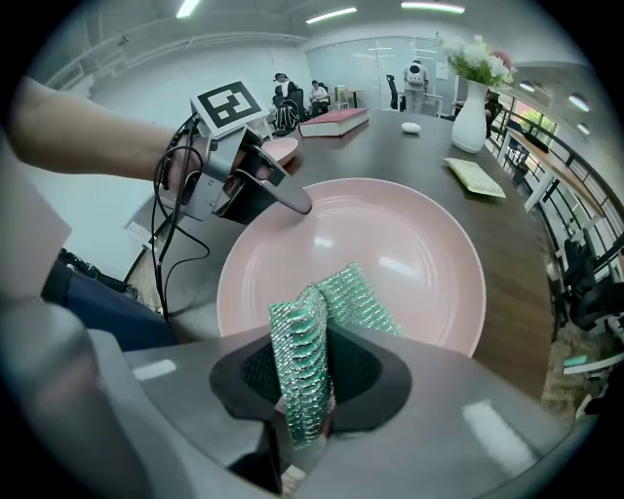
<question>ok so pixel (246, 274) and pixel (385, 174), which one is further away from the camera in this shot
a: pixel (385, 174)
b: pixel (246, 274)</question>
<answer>a</answer>
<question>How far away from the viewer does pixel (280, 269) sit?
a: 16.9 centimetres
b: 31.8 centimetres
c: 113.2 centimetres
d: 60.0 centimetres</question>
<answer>a</answer>
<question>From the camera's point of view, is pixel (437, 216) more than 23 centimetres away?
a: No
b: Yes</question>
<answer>a</answer>
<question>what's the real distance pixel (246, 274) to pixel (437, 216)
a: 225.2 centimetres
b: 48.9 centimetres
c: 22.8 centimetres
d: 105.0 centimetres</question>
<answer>c</answer>
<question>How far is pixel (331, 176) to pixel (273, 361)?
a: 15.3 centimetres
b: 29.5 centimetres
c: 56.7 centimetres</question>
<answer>b</answer>
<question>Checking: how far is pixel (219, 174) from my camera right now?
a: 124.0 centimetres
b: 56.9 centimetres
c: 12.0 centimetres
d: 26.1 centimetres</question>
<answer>c</answer>
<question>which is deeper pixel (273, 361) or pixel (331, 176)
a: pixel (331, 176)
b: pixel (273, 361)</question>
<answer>a</answer>
